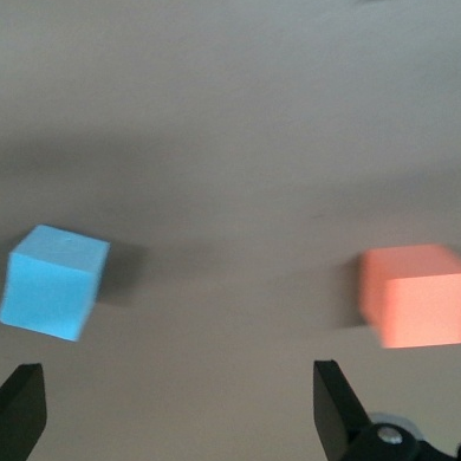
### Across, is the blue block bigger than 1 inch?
Yes.

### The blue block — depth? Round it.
It's roughly 13 inches from the lens.

